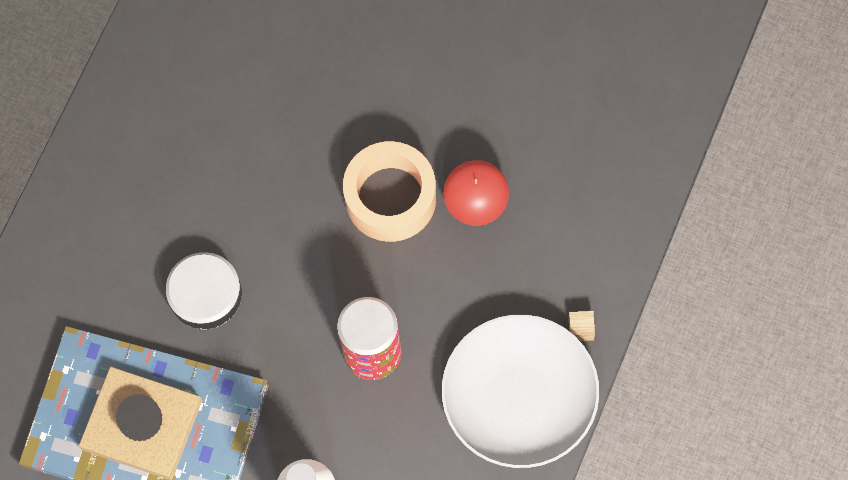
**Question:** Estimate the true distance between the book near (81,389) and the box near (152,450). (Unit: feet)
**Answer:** Best guess: 0.4 ft.

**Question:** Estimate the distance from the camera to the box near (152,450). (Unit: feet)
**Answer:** Its depth is about 7.7 ft.

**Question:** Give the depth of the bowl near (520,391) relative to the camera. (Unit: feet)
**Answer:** About 7.9 ft from the camera.

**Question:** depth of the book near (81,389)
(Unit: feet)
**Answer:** Close to 7.9 ft.

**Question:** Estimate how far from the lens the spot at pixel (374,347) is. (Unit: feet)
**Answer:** Estimated at 7.6 ft.

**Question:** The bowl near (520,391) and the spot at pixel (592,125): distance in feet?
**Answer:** Around 1.1 ft.

